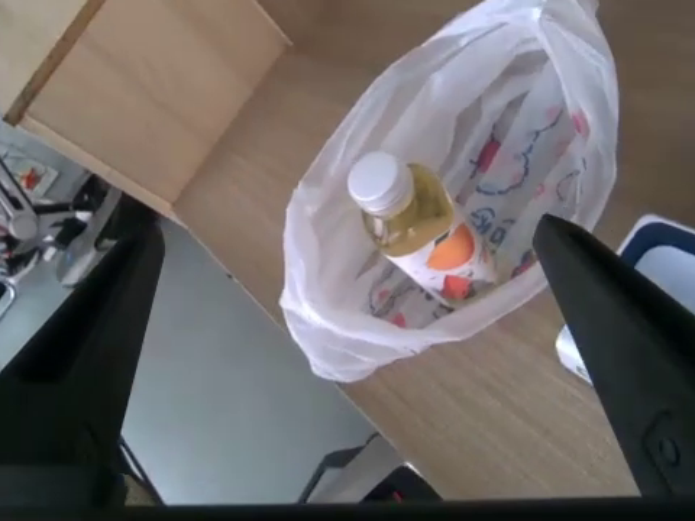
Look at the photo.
How much jaw opening does the bottle require in inches? Leave out the unit. 2.3
Measure the straight-line distance from the bag at (x=491, y=107) to the bottle at (x=423, y=238). Answer in inches. Leave out the unit. 9.0
Okay, the bottle versus the bag: which one's closer to the camera? bottle
